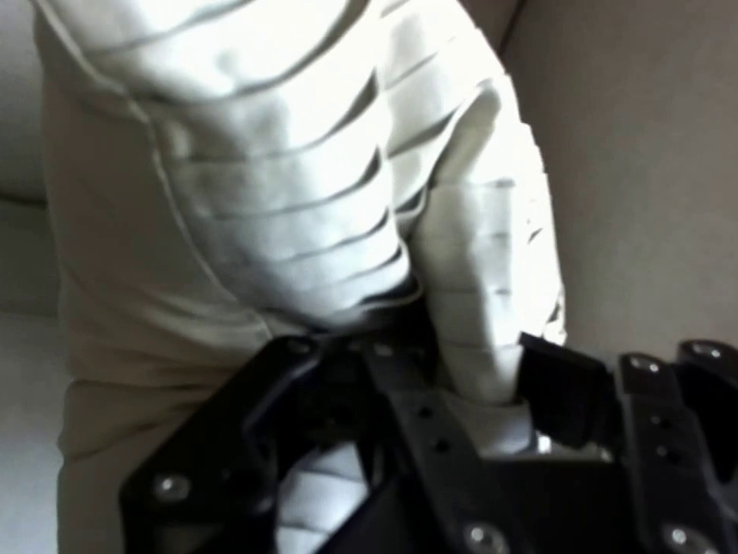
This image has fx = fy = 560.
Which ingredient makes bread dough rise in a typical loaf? Yeast
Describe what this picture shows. A black gripper is pressed against a cream, pleated piece of fabric that looks like a pillow, with plain greyish-beige surfaces around it.
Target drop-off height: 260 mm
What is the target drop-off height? The target drop-off height is 260 mm.
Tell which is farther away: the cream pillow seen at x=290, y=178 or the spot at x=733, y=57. I'd go with the spot at x=733, y=57.
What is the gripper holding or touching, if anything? Cream pleated fabric
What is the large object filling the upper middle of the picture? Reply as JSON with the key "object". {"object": "cream pleated fabric item, like a pillow"}
